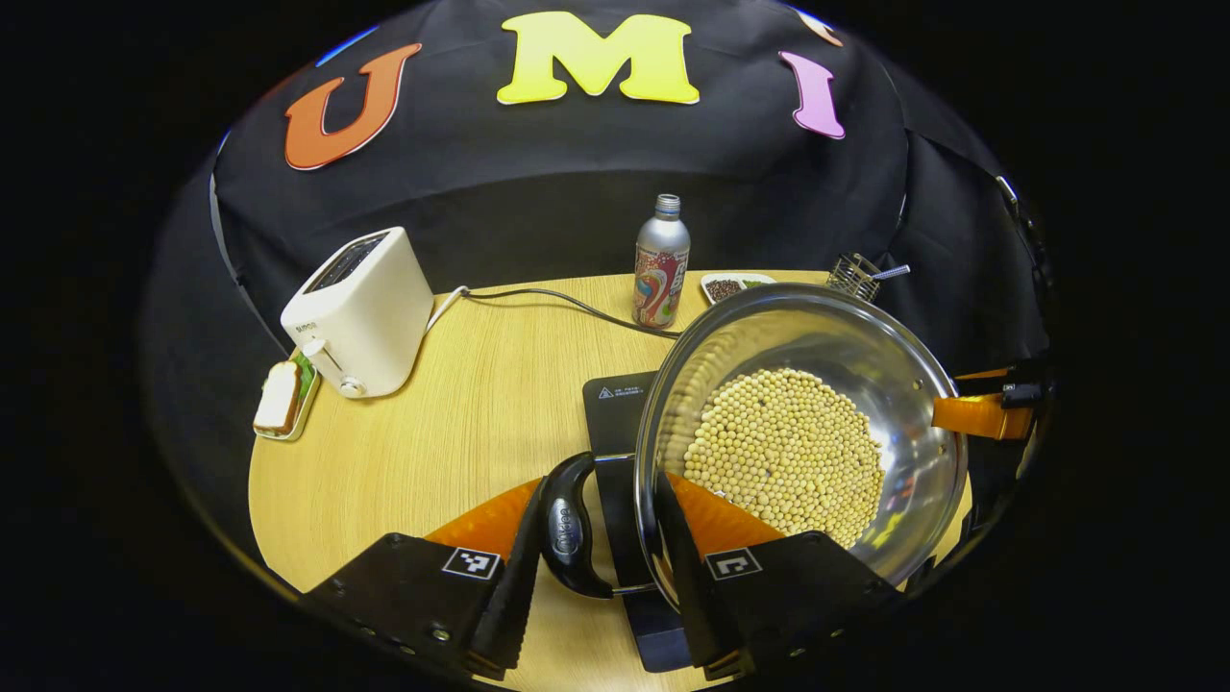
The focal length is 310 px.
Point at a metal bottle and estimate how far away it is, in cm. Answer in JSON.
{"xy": [664, 241], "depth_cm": 28.6}
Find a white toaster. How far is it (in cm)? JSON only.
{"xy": [356, 313], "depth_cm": 20.4}
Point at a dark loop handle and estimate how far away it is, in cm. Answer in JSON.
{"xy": [570, 539], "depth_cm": 10.2}
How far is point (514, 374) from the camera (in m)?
0.313
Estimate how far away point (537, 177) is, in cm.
42.7
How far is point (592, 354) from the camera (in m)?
0.337
